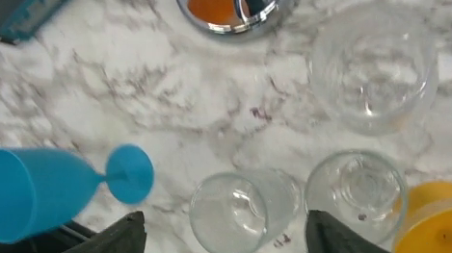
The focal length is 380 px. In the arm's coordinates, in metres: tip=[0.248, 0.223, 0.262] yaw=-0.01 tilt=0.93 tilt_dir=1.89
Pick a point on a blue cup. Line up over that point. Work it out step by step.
Blue cup: pixel (49, 189)
Going straight down, the gripper lands at: (339, 188)
Offset right in the picture ≈ -0.212 m
Offset up in the picture ≈ 0.006 m
Picture right, in the arm's axes = (cos(yaw), sin(yaw)) = (cos(-0.01), sin(-0.01)) = (1.000, -0.010)
Picture up, in the arm's axes = (-sin(yaw), cos(yaw)) = (0.010, 1.000)
Move = offset right × picture right + offset up × picture up = -0.212 × (1.000, -0.010) + 0.006 × (0.010, 1.000) = (-0.212, 0.008) m
Goal = tip + move = (0.248, 0.223) + (-0.212, 0.008) = (0.036, 0.231) m
Distance to move = √((-0.212)² + 0.008²) = 0.212 m
Already lined up (within 0.02 m)? 0.212 ≥ 0.02, so no
